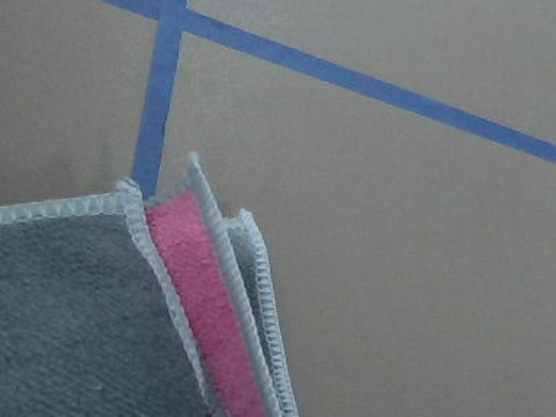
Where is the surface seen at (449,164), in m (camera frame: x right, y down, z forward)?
(0.079, -0.020, 0.314)

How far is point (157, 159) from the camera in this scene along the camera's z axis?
0.795ft

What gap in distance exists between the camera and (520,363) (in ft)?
0.999

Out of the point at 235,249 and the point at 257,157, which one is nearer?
the point at 235,249

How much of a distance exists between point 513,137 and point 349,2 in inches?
4.21

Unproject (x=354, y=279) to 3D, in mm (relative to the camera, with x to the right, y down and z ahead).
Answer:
(31, 28, 272)

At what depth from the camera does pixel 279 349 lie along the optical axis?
218 mm

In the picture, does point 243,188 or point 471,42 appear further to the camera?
point 471,42

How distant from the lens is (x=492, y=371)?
29.6 centimetres

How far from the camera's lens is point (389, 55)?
313 mm

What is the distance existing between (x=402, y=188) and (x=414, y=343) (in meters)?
0.066

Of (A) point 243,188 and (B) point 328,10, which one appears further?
(B) point 328,10

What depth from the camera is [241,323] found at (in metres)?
0.197

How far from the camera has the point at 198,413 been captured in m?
0.191

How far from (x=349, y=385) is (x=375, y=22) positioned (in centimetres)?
16.4

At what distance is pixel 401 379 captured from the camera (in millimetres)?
271

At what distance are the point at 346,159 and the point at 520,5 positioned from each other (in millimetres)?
160

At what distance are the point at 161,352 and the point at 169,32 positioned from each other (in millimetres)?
129

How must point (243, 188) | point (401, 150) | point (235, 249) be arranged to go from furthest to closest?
1. point (401, 150)
2. point (243, 188)
3. point (235, 249)

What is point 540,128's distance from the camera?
0.351 metres

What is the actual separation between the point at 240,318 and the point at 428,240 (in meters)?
0.126

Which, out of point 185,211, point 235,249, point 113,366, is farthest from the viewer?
point 235,249

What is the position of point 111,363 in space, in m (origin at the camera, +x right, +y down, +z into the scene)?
(-0.046, 0.042, 0.184)
